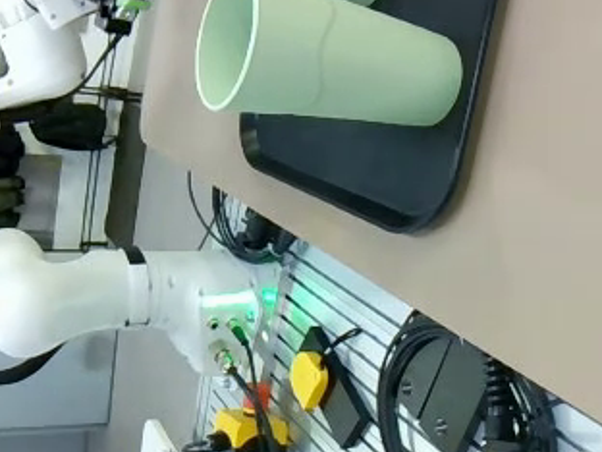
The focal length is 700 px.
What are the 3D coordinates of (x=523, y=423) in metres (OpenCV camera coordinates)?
(0.187, 0.165, 0.551)

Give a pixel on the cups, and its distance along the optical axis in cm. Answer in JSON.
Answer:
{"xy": [319, 45], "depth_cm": 39.0}

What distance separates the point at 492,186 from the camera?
43.0cm

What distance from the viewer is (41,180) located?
13.598 ft

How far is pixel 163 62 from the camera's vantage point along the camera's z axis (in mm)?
1018

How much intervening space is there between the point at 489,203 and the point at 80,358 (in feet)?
14.121

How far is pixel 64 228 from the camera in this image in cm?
428.6

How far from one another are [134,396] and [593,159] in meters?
4.041

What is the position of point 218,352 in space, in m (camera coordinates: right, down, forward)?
(-0.117, 0.176, 0.970)

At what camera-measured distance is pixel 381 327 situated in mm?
760

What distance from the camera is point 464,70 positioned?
456 millimetres

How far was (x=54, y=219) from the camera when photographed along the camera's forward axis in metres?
4.243

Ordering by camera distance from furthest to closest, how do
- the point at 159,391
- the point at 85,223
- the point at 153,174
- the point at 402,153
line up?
the point at 85,223, the point at 153,174, the point at 159,391, the point at 402,153

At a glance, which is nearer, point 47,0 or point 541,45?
point 541,45

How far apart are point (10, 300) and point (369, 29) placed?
0.604m

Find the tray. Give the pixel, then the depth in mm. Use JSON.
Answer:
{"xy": [477, 18], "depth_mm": 447}

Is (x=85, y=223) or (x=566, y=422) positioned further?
(x=85, y=223)

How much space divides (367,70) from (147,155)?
3919 millimetres

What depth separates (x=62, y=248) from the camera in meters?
4.314
